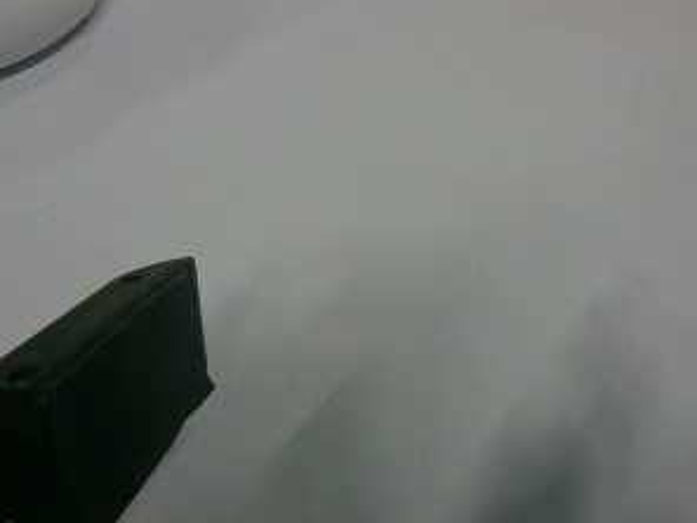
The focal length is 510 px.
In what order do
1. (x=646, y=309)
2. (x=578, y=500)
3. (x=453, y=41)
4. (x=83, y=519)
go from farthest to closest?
1. (x=453, y=41)
2. (x=646, y=309)
3. (x=578, y=500)
4. (x=83, y=519)

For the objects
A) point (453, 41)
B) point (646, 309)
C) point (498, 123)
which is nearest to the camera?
point (646, 309)

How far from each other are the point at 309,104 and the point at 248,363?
0.326 ft

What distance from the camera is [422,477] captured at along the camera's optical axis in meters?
0.118

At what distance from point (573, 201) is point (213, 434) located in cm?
12.5

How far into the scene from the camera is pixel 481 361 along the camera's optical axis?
0.434ft

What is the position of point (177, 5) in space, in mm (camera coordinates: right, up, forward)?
(-72, 109, 226)

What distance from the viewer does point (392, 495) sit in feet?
0.383

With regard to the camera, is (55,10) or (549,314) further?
(55,10)

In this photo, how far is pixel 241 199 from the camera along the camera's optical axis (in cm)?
16.6

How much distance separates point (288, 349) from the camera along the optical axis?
0.452ft

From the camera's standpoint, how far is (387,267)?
0.490ft

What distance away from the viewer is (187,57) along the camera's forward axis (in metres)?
0.206

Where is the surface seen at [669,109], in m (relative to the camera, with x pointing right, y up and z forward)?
(0.121, 0.057, 0.179)

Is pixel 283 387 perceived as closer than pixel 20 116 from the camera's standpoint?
Yes

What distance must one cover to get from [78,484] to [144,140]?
14.0cm

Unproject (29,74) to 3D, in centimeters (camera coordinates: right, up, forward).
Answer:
(-11.8, 7.0, 20.4)

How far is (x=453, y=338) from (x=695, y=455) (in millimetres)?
66

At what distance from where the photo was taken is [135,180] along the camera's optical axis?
17.3cm

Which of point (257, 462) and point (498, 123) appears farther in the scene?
point (498, 123)

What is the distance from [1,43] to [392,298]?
162 mm

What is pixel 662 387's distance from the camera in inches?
4.92

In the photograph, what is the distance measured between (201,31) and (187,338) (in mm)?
170
